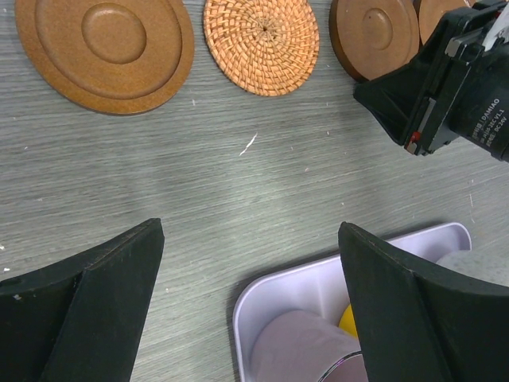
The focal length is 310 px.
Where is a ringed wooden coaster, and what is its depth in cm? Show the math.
Location: (117, 56)
Edge pixels: (29, 57), (192, 57)
Span in pixels = 192 − 29 = 163 px
Physical span ≈ 10.3 cm
Distance from the camera = focal length × physical span / span in pixels = 310 × 10.3 / 163 = 19.6 cm
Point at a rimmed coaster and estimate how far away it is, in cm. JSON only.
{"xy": [374, 32], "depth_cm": 30.6}
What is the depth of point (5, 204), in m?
0.196
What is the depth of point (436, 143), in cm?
23.0
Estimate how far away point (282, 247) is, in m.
0.281
